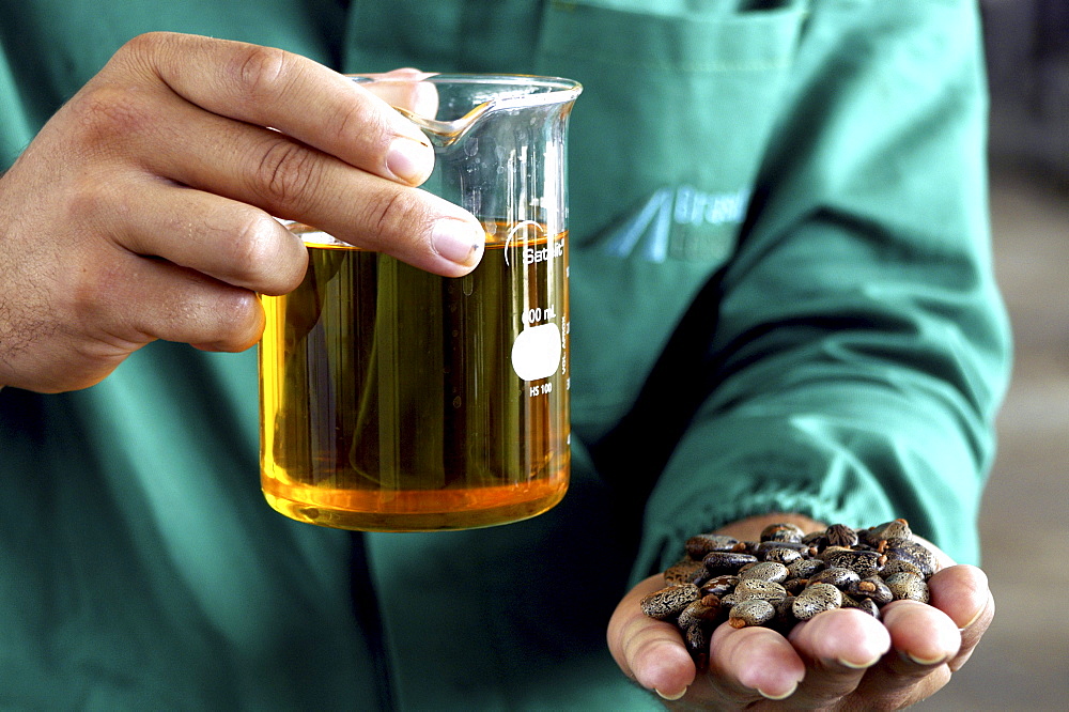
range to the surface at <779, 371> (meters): 0.597
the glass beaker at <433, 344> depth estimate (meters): 0.398
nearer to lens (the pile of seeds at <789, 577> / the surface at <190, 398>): pile of seeds at <789, 577>
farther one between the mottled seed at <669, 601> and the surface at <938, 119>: surface at <938, 119>
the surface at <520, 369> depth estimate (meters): 0.413
